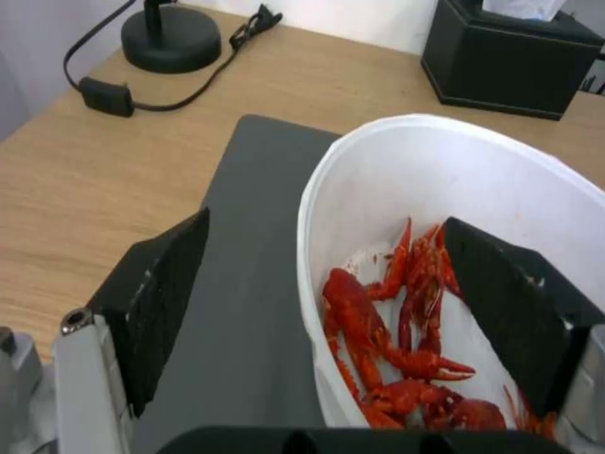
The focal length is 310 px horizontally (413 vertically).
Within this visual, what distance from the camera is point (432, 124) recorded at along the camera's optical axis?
23.9 cm

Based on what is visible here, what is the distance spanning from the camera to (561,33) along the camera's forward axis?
42.9 centimetres

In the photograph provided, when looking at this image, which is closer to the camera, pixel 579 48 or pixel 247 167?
pixel 247 167

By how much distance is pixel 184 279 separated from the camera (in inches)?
4.16

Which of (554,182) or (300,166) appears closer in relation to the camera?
(554,182)

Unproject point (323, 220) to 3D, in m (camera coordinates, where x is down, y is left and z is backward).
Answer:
(-0.005, -0.015, -0.207)

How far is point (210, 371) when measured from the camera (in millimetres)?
212

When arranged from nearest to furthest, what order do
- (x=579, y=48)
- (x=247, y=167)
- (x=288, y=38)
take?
(x=247, y=167) < (x=579, y=48) < (x=288, y=38)

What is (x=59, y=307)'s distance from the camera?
0.225 metres

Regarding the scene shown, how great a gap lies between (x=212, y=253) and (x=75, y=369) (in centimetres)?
20.6

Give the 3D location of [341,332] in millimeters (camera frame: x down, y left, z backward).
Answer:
(55, -29, -219)

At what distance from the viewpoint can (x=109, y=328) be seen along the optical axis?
0.244ft

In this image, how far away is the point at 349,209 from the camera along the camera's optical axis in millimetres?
239

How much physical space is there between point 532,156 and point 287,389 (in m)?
0.220

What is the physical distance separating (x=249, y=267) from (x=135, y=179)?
0.474 ft

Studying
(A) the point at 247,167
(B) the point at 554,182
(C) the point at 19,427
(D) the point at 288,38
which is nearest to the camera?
(C) the point at 19,427

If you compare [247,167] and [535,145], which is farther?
[535,145]

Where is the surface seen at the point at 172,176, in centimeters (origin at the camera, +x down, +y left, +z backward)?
(-4.2, 13.3, -31.8)

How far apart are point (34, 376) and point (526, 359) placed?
5.10 inches

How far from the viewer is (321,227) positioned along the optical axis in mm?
208

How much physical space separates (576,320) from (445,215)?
0.198 m

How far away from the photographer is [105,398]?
61mm

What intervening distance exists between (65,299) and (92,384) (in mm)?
215
